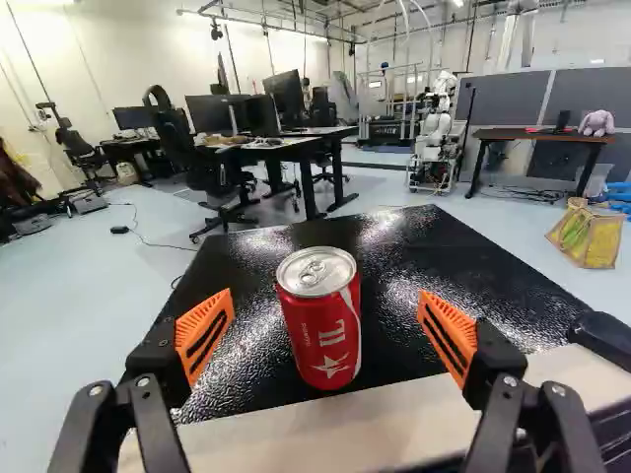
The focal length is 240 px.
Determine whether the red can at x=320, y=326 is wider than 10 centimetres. no
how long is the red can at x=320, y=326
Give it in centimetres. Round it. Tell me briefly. Probably 11 centimetres.
